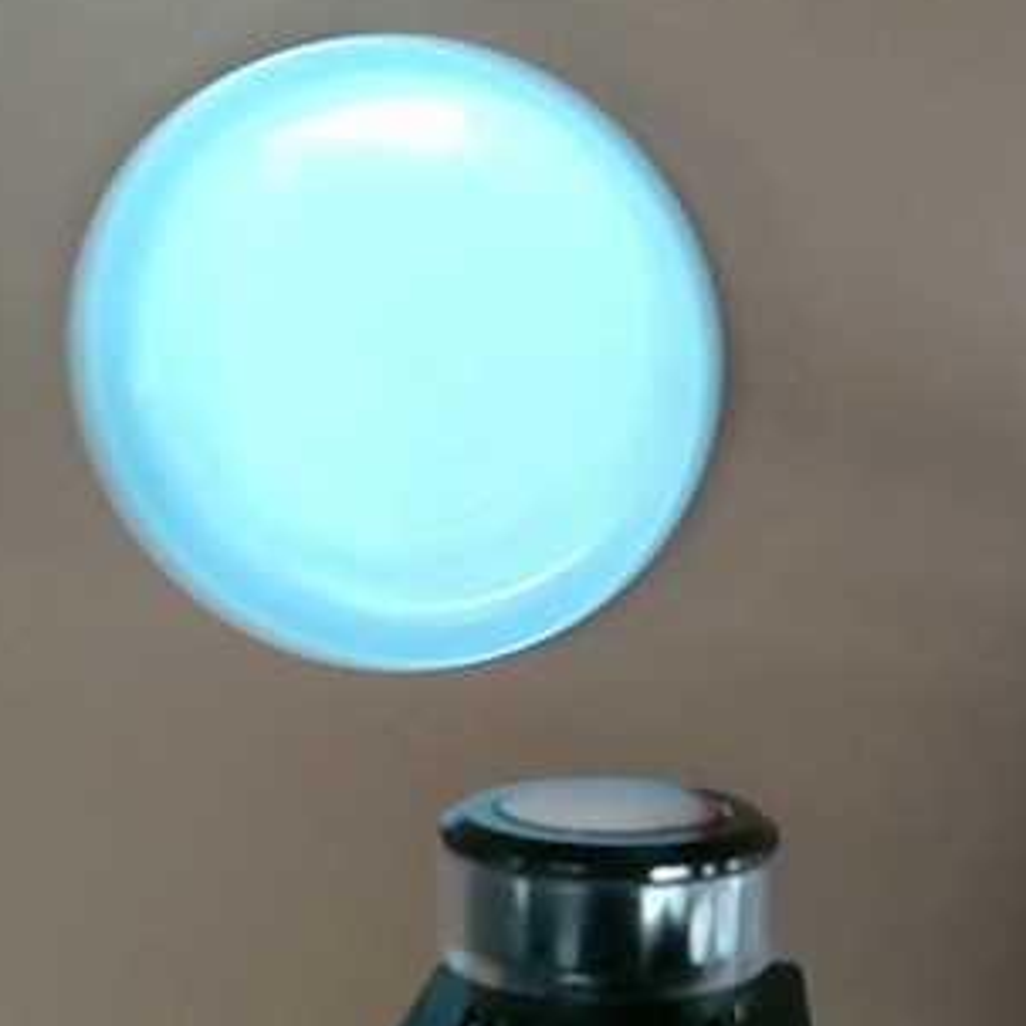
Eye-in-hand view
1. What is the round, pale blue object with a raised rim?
a plate
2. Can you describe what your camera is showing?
A round, light blue plate lies on a plain brown surface, with a shiny cylindrical object with a black-rimmed top at the bottom of the view.
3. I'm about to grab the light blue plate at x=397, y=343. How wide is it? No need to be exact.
19 cm
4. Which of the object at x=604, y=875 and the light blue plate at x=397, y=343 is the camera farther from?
the light blue plate
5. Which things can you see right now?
a light blue plate and a black-topped clear cylindrical object
